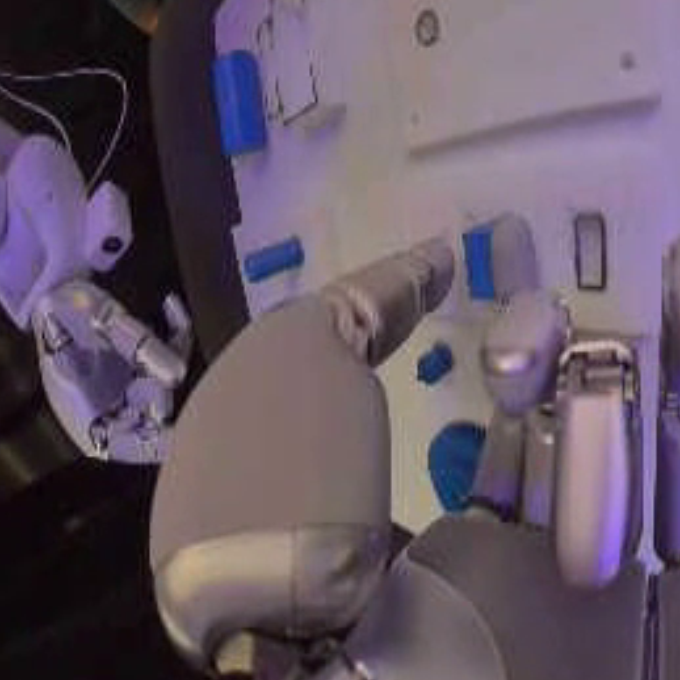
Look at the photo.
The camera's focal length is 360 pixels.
**Question:** please estimate depth for the surface at [169, 74]
Tell me briefly.
**Answer:** About 491mm from the camera.

**Question:** please estimate depth for the surface at [526, 250]
Tell me briefly.
**Answer:** About 116mm from the camera.

**Question:** please estimate depth for the surface at [137, 195]
Tell me briefly.
**Answer:** About 652mm from the camera.

**Question:** please estimate depth for the surface at [345, 1]
Tell me briefly.
**Answer:** About 169mm from the camera.

**Question:** please estimate depth for the surface at [363, 119]
Tell me briefly.
**Answer:** About 182mm from the camera.

**Question:** please estimate depth for the surface at [597, 127]
Tell me briefly.
**Answer:** About 92mm from the camera.

